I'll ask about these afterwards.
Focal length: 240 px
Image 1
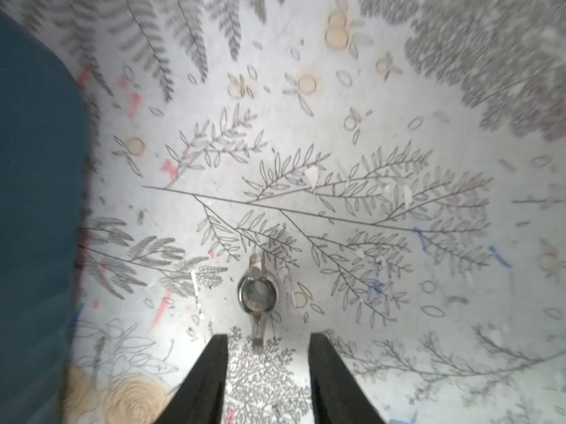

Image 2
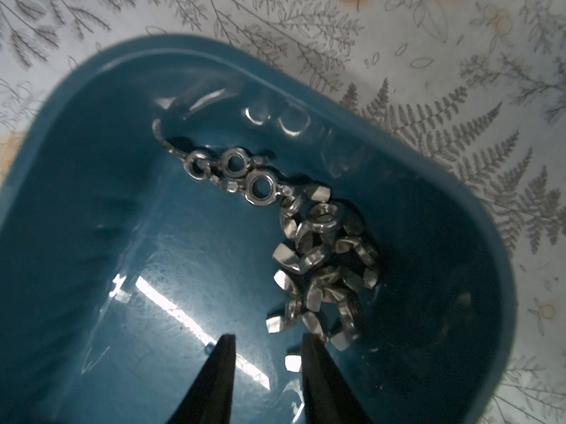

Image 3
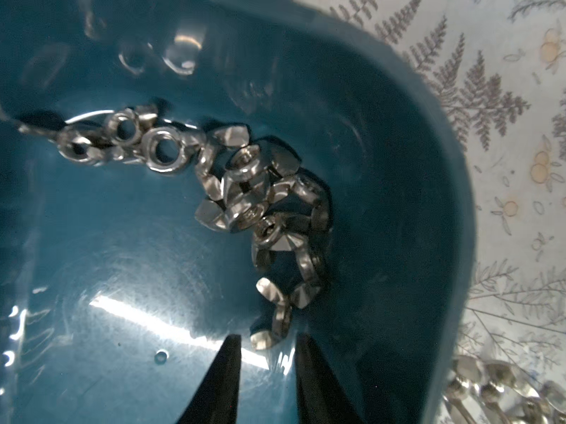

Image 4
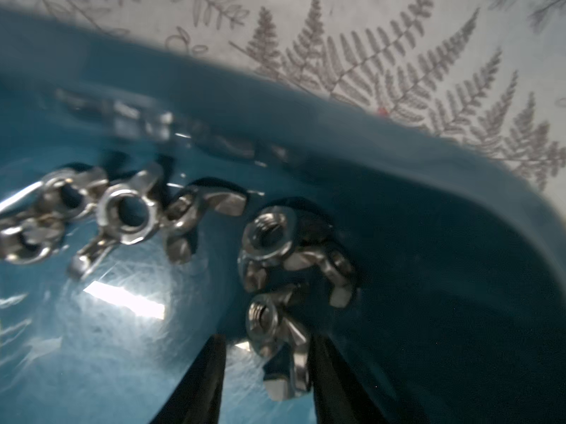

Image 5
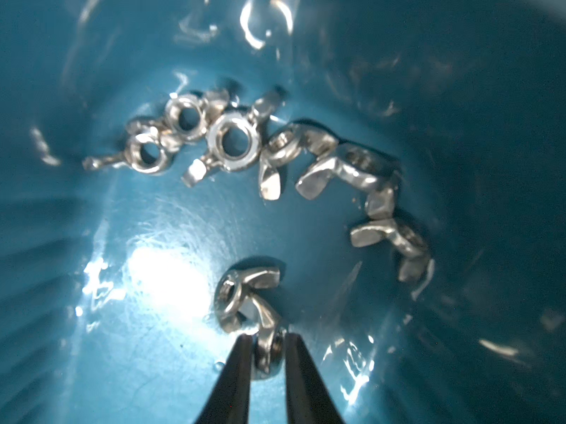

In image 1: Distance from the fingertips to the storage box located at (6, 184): 4.0 in.
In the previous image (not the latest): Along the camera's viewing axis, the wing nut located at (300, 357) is 3.5 in out.
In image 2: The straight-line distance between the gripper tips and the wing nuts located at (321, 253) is 1.9 in.
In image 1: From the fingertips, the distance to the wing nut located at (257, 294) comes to 0.9 in.
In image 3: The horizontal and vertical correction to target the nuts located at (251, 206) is 0.3 in left and 1.7 in up.
